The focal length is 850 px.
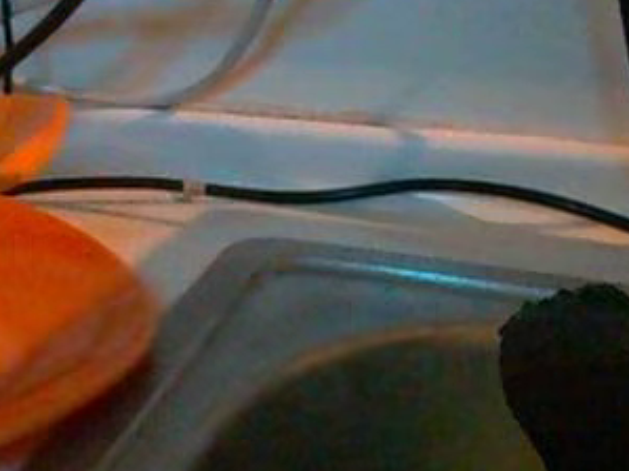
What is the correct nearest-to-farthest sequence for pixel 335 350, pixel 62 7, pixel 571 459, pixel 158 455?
pixel 571 459 < pixel 158 455 < pixel 335 350 < pixel 62 7

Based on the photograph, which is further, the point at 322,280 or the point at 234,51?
the point at 234,51

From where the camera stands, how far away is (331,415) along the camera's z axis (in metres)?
0.263

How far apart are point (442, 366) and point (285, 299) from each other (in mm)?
57

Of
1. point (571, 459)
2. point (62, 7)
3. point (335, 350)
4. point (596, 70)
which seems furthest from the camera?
point (596, 70)

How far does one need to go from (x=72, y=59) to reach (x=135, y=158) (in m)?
0.056

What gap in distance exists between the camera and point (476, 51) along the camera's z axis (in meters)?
0.360

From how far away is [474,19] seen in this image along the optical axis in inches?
13.94

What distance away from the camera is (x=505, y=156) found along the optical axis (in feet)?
1.208

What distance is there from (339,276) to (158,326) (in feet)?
0.246

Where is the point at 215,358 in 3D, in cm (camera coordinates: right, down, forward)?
(-3.0, 3.7, 25.4)

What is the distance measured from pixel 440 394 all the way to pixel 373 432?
2.6 centimetres

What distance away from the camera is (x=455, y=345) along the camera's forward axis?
0.283 meters

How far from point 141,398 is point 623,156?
0.225 metres

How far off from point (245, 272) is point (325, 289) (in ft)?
0.099

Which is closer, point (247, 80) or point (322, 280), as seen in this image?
point (322, 280)

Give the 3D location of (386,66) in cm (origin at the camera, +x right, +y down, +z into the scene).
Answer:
(2.9, -7.2, 37.0)

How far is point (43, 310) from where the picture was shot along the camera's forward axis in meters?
0.250

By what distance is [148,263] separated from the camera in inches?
12.45

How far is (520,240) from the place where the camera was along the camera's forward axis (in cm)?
35.4

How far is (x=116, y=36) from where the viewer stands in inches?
14.99

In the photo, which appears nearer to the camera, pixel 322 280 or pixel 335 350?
pixel 335 350

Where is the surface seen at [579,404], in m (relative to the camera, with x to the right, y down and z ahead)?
(0.027, 0.017, 0.092)
